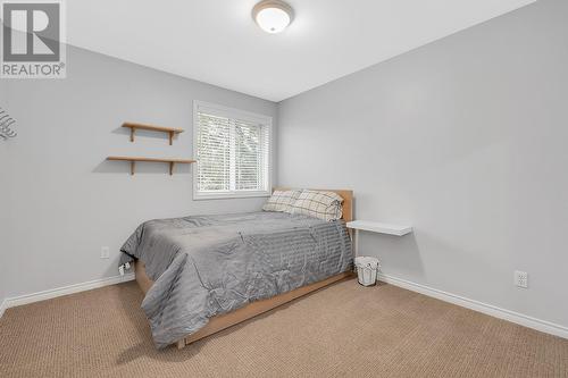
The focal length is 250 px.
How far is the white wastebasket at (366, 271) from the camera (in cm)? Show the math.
Edge pixels: (366, 256), (366, 286)
Real span ≈ 32.2 cm
Span in pixels = 286 - 256 = 30 px
Depth = focal length · real span / span in pixels = 250 · 32.2 / 30 = 268.3 cm
